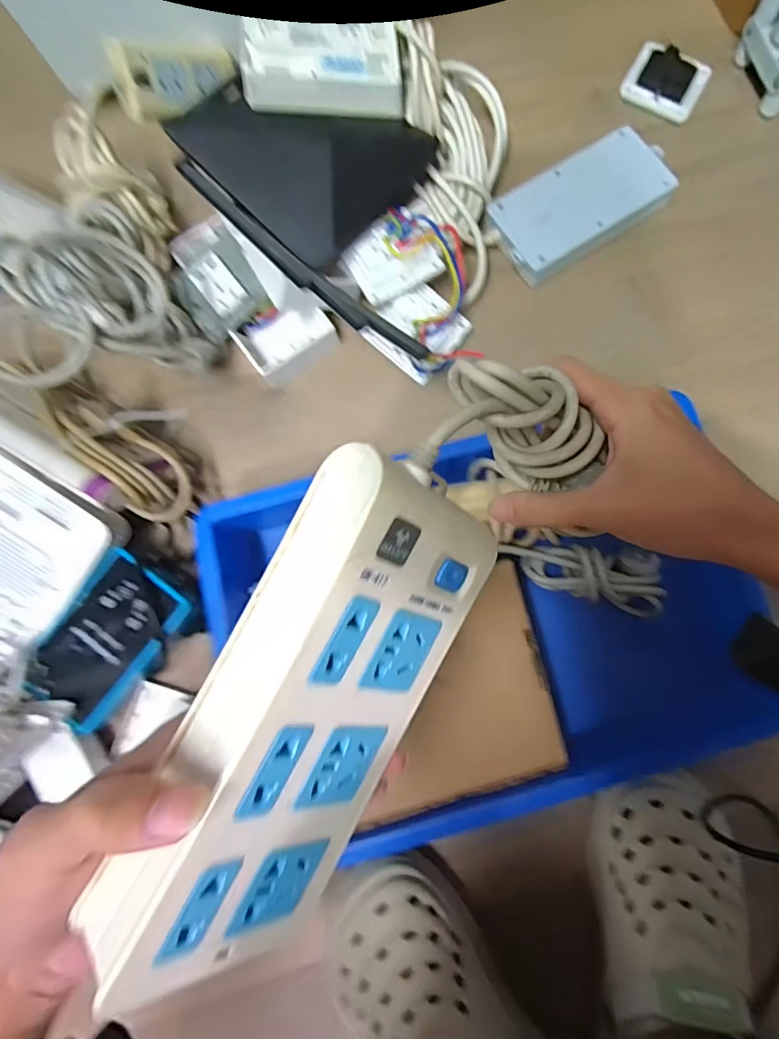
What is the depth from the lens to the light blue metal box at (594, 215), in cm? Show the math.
Edge pixels: (504, 252), (660, 152)
Physical span across the view ≈ 20.0 cm
Span in pixels = √((660 − 504)² + (252 − 152)²) = 185 px
Focal length ≈ 490 px
Distance from the camera = focal length × physical span / span in pixels = 490 × 20.0 / 185 = 53.0 cm
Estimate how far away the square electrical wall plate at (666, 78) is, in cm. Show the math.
Edge pixels: (631, 64), (698, 101)
Physical span across the view ≈ 8.9 cm
Span in pixels = √((698 − 631)² + (101 − 64)²) = 77 px
Distance from the camera = focal length × physical span / span in pixels = 490 × 8.9 / 77 = 56.6 cm
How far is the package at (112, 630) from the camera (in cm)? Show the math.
Edge pixels: (175, 587), (72, 728)
Physical span across the view ≈ 15.1 cm
Span in pixels = √((175 − 72)² + (728 − 587)²) = 175 px
Distance from the camera = focal length × physical span / span in pixels = 490 × 15.1 / 175 = 42.3 cm
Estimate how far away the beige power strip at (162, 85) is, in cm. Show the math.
Edge pixels: (108, 64), (237, 72)
Physical span across the view ≈ 12.8 cm
Span in pixels = √((237 − 108)² + (72 − 64)²) = 129 px
Distance from the camera = focal length × physical span / span in pixels = 490 × 12.8 / 129 = 48.6 cm
